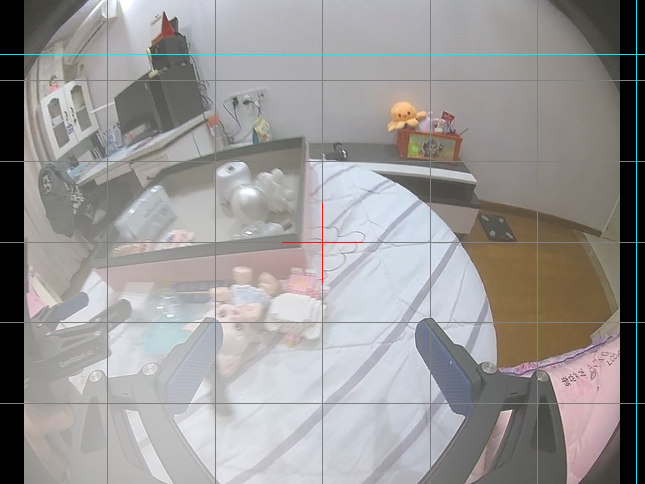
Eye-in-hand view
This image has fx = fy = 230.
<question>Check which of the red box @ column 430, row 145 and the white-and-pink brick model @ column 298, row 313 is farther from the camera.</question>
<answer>The red box.</answer>
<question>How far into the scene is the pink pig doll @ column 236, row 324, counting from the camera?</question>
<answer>15.0 cm.</answer>
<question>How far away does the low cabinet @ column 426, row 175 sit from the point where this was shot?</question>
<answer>91.8 cm.</answer>
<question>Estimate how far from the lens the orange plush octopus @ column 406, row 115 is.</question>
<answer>90.2 cm.</answer>
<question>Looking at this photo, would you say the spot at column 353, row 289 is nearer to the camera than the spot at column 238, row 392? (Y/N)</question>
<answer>N.</answer>
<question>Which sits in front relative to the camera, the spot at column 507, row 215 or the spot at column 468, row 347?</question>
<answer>The spot at column 468, row 347.</answer>
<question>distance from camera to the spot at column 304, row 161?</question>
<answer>25.9 cm.</answer>
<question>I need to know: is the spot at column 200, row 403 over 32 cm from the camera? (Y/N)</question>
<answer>N.</answer>
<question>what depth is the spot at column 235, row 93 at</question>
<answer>105.8 cm.</answer>
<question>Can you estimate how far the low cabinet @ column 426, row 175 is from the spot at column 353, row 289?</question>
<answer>94.4 cm.</answer>
